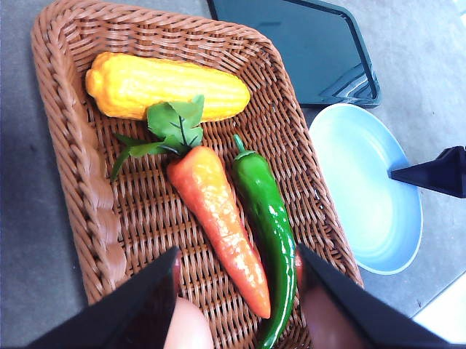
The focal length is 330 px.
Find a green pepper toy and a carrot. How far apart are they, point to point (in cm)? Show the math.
Green pepper toy: at (255, 179), depth ≈ 27.3 cm
Carrot: at (196, 174), depth ≈ 23.6 cm
Gap in the image plane ≈ 4.3 cm
Depth gap = 27.3 − 23.6 = 3.7 cm
Straight-line distance = √(gap in the image plane² + depth gap²) = √(4.3² + 3.7²) = 5.7 cm
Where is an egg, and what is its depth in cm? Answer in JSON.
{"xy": [188, 330], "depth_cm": 20.1}
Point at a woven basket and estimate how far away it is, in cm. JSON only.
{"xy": [127, 219], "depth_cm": 23.5}
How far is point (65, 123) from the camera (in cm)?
18.2
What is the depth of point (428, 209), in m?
0.49
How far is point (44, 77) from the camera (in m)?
0.18
